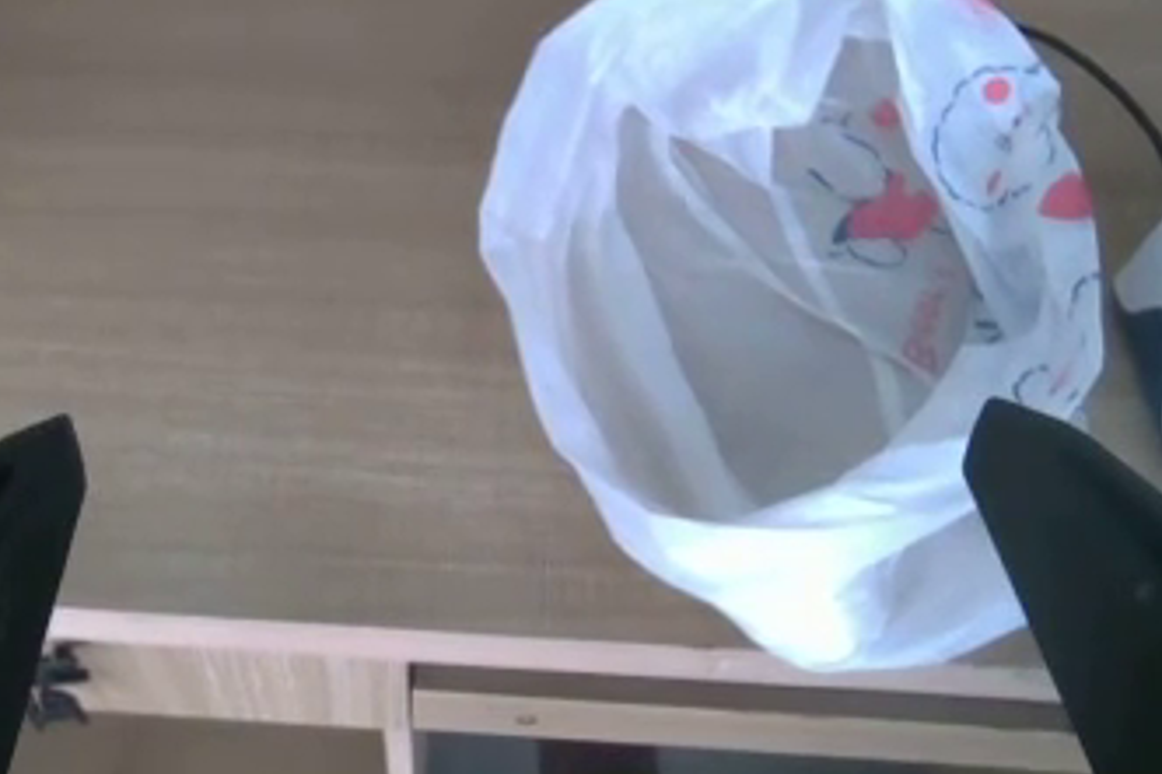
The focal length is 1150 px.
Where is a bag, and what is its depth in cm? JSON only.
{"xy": [789, 236], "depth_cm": 55.1}
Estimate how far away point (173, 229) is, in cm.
54.9
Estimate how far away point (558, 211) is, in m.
0.512
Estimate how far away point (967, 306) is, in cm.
51.6
